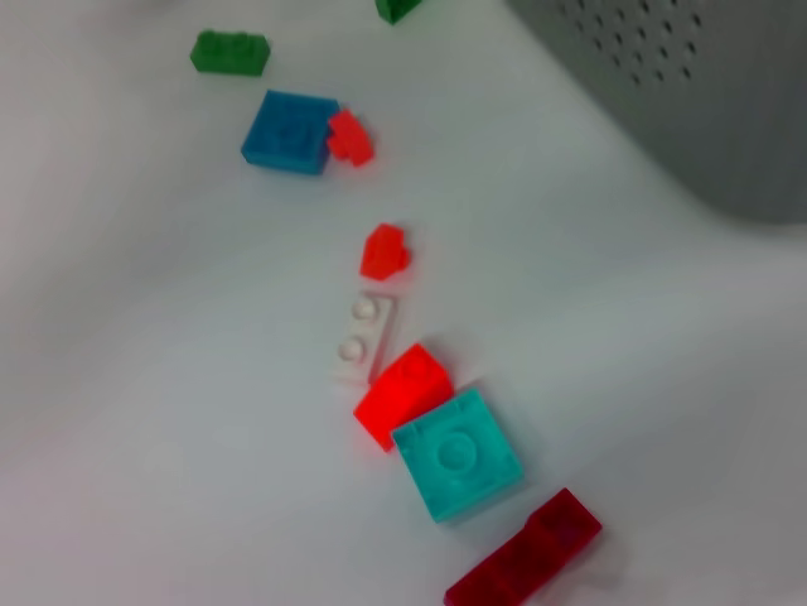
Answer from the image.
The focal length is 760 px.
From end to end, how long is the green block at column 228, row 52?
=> About 0.034 meters, I think.
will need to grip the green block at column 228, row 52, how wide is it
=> Close to 0.018 meters.
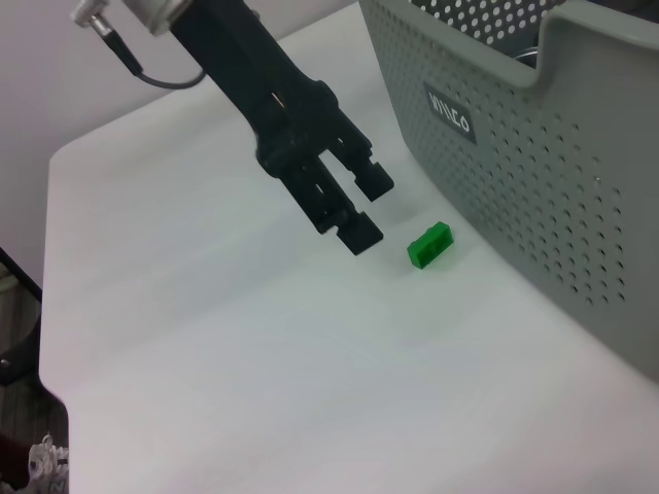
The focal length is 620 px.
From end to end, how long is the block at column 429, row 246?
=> About 0.034 meters, I think.
